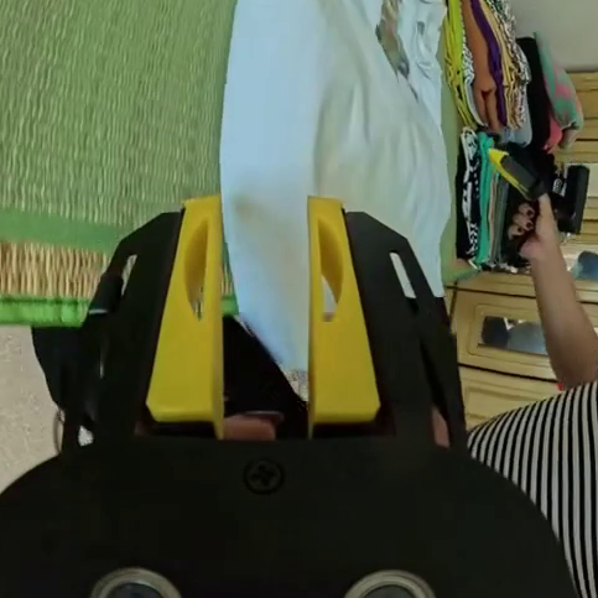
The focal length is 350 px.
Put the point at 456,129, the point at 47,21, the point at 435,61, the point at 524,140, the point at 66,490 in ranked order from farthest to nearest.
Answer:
1. the point at 524,140
2. the point at 456,129
3. the point at 435,61
4. the point at 47,21
5. the point at 66,490

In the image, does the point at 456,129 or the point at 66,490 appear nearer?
the point at 66,490

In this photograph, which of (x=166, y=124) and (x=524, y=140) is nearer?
(x=166, y=124)

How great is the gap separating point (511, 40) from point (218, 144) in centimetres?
89.2

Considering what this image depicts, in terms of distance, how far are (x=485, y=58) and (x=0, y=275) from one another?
99.1cm

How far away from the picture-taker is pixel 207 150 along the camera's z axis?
211mm

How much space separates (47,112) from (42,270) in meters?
0.08

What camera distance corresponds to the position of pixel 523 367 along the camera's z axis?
154.1 centimetres

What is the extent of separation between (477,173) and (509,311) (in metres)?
0.99

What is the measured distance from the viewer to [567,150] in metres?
1.24

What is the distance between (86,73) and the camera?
0.14 metres

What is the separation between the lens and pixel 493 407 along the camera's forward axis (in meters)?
1.63

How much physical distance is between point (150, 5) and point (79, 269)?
0.17 metres

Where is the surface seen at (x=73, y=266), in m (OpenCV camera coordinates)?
(-0.118, -0.012, 0.160)

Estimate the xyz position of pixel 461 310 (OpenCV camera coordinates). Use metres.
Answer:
(0.832, 0.086, 1.718)

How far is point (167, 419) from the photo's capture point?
2.63 inches

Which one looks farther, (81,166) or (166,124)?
(166,124)

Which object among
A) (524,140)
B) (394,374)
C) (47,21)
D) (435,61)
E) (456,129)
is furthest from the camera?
(524,140)

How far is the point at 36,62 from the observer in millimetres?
113

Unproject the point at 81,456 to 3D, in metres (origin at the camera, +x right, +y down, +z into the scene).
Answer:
(-0.037, 0.031, 0.053)

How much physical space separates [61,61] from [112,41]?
3.4 cm

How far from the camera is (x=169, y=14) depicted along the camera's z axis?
6.31 inches

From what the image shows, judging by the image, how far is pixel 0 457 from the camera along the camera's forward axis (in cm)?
59.4
